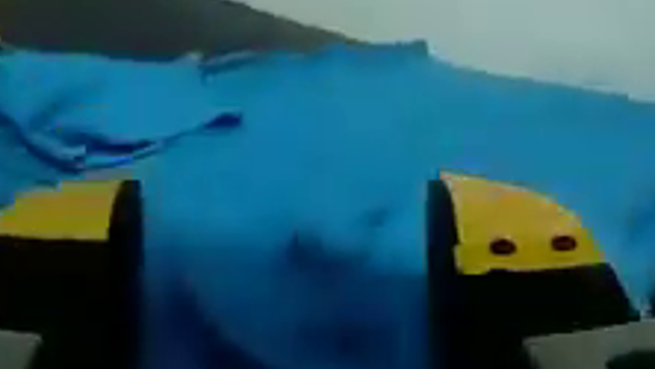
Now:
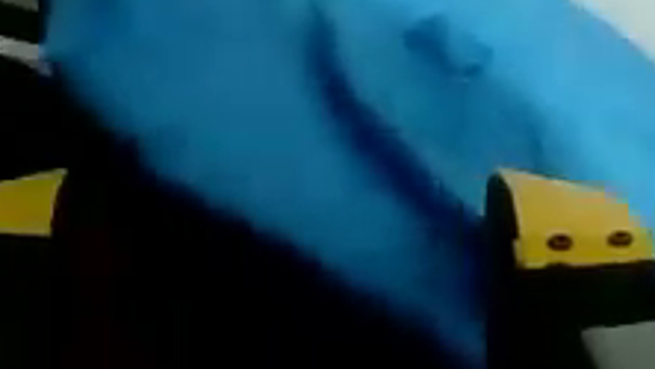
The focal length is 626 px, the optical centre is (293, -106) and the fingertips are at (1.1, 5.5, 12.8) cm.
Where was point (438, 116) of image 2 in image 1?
[337, 329]
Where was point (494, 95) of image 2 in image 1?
[395, 268]
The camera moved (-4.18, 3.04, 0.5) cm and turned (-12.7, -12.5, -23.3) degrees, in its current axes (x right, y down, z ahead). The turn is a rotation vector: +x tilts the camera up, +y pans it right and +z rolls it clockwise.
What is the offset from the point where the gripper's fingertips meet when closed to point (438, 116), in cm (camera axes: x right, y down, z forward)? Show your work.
In image 1: (337, 329)
Lens distortion: too large to triangulate
Estimated depth ≈ 17.0 cm
Right of the camera ≈ 4.2 cm
Down from the camera ≈ 6.4 cm
Offset = (right, down, depth) − fingertips = (4.2, 6.4, 17.0) − (1.1, 5.5, 12.8) = (3.1, 0.9, 4.2) cm
Would closing now pinch that exact spot? no
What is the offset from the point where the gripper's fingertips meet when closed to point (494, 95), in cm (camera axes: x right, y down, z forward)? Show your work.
In image 1: (395, 268)
Lens distortion: too large to triangulate
Estimated depth ≈ 20.0 cm
Right of the camera ≈ 6.9 cm
Down from the camera ≈ 6.9 cm
Offset = (right, down, depth) − fingertips = (6.9, 6.9, 20.0) − (1.1, 5.5, 12.8) = (5.8, 1.4, 7.2) cm
Would closing now pinch that exact spot? no
